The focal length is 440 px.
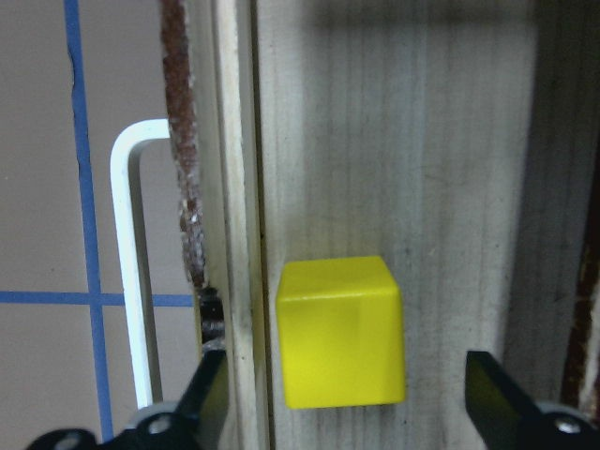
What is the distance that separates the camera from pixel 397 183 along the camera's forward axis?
21.4 centimetres

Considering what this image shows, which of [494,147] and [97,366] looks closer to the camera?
[494,147]

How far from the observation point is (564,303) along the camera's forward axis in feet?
0.729

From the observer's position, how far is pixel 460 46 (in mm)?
199

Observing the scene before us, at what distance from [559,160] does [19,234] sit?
0.374 meters

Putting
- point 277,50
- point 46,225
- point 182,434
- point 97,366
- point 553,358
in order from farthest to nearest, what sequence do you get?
point 97,366 > point 46,225 > point 553,358 > point 277,50 > point 182,434

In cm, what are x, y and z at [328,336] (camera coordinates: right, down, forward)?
(0.8, 4.5, 17.5)

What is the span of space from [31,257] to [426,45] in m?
0.328

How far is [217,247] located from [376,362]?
7.9 cm

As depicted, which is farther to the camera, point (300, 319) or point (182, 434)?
point (300, 319)

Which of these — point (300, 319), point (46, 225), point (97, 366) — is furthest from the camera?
point (97, 366)

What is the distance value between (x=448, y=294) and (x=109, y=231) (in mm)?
258

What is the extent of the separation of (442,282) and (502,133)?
7.8 cm

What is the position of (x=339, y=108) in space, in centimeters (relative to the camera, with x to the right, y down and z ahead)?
(1.5, -5.5, 20.8)

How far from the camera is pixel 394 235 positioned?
0.717 ft

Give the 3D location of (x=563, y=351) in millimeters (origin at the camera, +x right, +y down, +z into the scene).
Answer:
(133, 66, 227)

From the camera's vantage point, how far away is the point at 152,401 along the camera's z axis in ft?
0.645

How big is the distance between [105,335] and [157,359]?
189mm

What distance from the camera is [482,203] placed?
213 mm

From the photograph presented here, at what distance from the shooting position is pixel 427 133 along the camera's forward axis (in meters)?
0.208

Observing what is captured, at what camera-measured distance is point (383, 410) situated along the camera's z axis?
0.239 meters

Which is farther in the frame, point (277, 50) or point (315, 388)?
point (277, 50)

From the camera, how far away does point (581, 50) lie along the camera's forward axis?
0.199m
